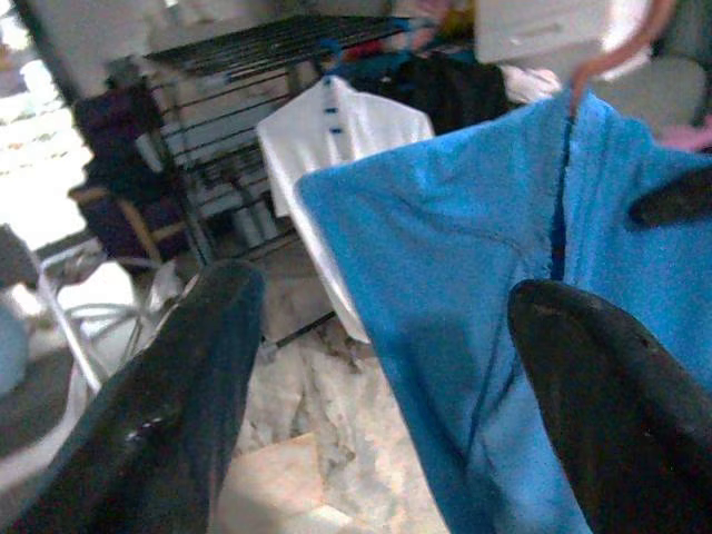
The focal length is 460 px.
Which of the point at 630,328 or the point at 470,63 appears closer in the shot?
the point at 630,328

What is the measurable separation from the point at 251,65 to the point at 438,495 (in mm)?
829

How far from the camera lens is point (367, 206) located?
0.733ft

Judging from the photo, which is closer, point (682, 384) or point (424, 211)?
point (682, 384)

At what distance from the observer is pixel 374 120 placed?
3.001 ft

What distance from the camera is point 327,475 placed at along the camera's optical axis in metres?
0.99

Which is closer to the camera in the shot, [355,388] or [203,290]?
[203,290]

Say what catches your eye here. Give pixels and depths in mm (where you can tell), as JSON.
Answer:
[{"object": "white shirt", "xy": [334, 139], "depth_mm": 954}, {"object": "blue shirt", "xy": [500, 267]}, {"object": "dark metal rack", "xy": [256, 45]}, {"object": "pink hanger", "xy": [625, 55]}]

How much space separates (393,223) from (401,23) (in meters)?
0.85

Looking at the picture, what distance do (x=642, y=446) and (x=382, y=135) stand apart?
910mm

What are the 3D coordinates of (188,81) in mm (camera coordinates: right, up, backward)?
(-308, 333, -812)

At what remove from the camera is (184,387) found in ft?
0.20

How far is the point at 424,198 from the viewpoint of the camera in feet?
0.69

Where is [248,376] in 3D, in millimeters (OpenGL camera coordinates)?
(-22, -22, -90)

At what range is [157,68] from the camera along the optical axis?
3.227 feet

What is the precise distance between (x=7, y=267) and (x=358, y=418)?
0.81 metres

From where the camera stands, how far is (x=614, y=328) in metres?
0.07

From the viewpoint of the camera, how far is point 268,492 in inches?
38.75
